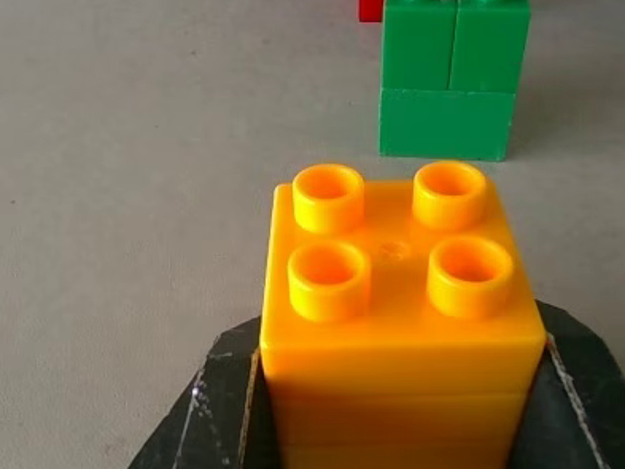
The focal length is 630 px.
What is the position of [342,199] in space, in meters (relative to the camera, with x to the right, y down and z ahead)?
(0.004, -0.004, 0.083)

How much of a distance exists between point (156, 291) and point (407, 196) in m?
0.07

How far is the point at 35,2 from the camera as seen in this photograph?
0.848 feet

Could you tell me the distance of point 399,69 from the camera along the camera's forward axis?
15.9 cm

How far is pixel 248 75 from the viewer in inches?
8.13

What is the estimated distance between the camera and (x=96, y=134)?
7.29 inches

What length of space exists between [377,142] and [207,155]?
0.05 m

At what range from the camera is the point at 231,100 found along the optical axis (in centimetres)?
19.6

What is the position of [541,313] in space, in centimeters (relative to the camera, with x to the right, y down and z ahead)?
(2.9, 1.0, 7.8)

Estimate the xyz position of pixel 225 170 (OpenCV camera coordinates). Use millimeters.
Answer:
(-23, -17, 169)

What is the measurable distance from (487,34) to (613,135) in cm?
4.9

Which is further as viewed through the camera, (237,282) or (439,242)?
(237,282)

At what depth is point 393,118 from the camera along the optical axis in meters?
0.17

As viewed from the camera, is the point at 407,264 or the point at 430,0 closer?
the point at 407,264

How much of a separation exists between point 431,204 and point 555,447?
3.4 centimetres

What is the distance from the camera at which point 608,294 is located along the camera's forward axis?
0.419ft

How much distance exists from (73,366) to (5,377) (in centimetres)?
1.3

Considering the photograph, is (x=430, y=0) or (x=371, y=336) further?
(x=430, y=0)

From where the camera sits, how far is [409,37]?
155 millimetres

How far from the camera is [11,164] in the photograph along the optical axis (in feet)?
0.58

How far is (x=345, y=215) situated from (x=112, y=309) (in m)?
0.07
